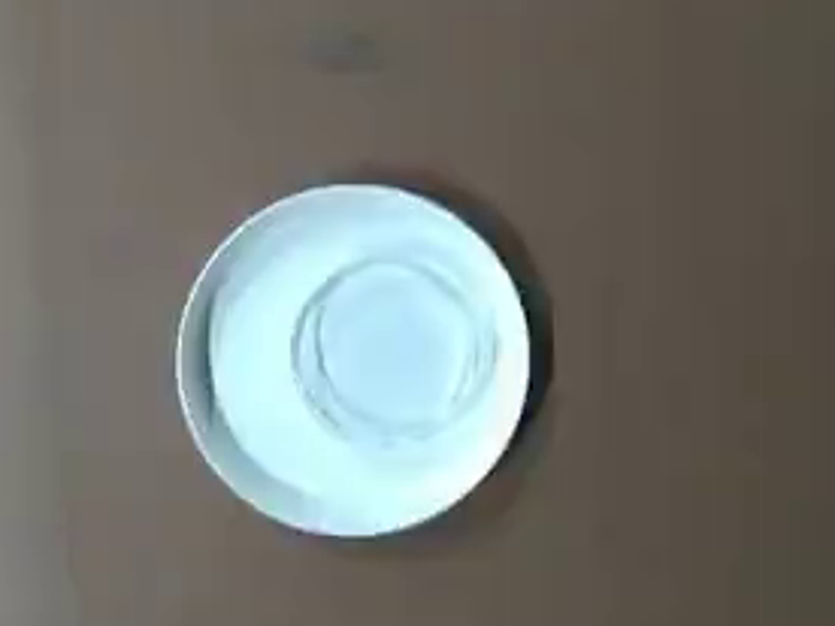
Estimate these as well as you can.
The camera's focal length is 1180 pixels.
| true width of the white plate @ (352, 349) | 7.2 in. |
| the white plate @ (352, 349) depth | 24.5 in. |
